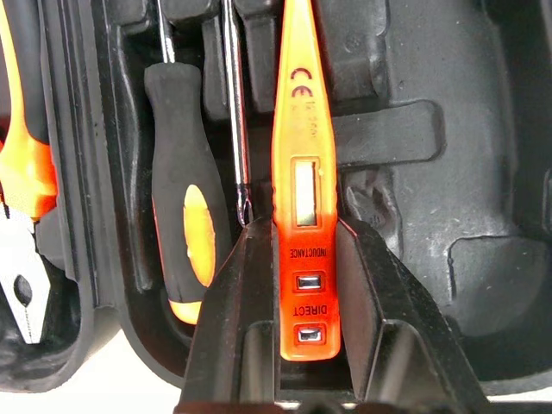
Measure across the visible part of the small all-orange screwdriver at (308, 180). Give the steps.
Actual span ≈ 1.8 cm
Edges: (272, 181), (337, 180)
Span in pixels = √((337 − 272)² + (181 − 180)²) = 65 px
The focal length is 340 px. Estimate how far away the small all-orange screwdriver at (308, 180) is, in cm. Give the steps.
Distance = focal length × actual span ÷ span in pixels = 340 × 1.8 ÷ 65 = 9.4 cm
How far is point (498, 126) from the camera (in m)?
0.104
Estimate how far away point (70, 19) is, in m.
0.104
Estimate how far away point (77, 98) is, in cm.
10.4
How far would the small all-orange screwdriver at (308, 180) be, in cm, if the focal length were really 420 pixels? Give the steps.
Distance = focal length × actual span ÷ span in pixels = 420 × 1.8 ÷ 65 = 11.6 cm
